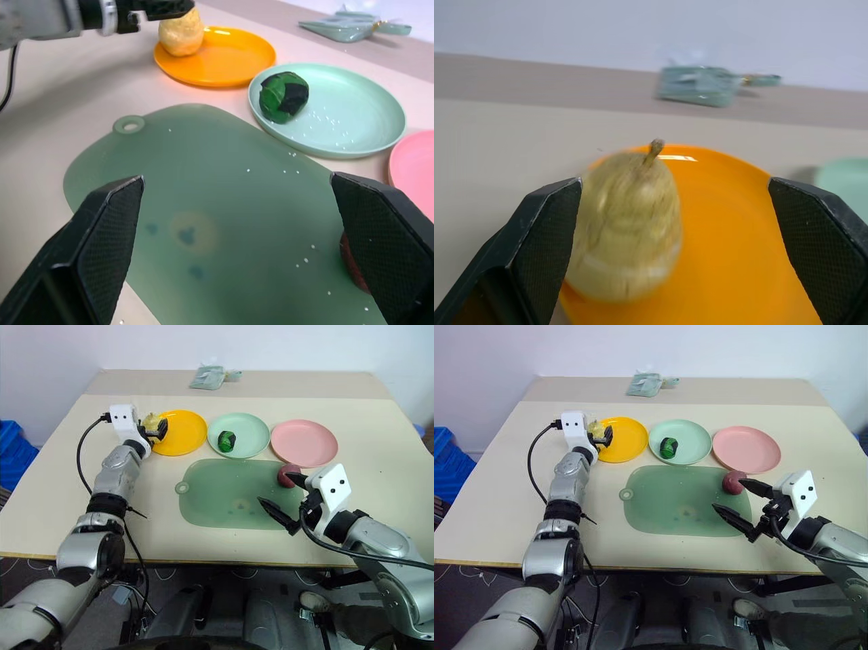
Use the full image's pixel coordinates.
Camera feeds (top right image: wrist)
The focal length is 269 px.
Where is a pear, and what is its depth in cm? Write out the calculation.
Pixel: (627, 223)
Opposite edges: (616, 302), (642, 152)
Size in pixels = √((642 − 616)² + (302 − 152)²) = 152 px
Real size ≈ 7.4 cm
Distance = focal length × real size / size in pixels = 269 × 7.4 / 152 = 13.1 cm
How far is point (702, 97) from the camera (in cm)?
41.4
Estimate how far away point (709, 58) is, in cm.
52.7
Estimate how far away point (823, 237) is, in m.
0.07
